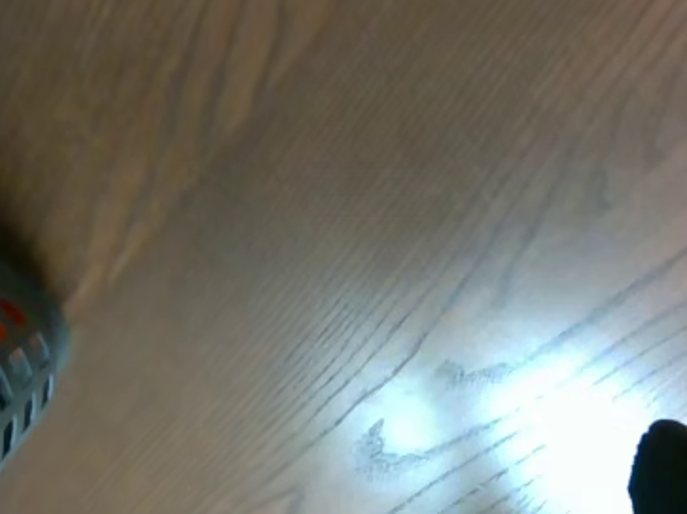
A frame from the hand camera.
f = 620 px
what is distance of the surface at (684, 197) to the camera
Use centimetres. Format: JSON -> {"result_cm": 33.6}
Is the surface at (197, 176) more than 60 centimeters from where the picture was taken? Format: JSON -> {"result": false}
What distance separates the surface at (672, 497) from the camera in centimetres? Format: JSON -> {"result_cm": 9.0}
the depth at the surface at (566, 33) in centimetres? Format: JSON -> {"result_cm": 31.7}
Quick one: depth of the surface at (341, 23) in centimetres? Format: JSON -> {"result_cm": 32.2}
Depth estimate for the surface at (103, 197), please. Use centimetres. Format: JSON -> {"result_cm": 35.6}
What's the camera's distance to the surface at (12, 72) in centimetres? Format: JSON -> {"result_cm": 34.0}
